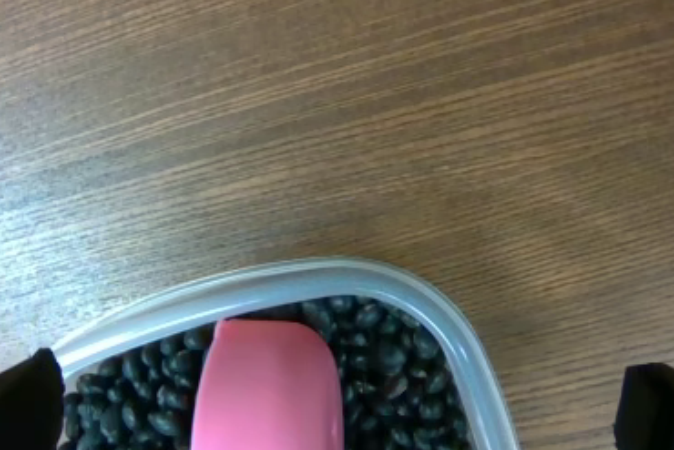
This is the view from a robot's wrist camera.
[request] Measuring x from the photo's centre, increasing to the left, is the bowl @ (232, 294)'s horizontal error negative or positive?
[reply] positive
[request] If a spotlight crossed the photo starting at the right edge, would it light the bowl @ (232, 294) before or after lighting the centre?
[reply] after
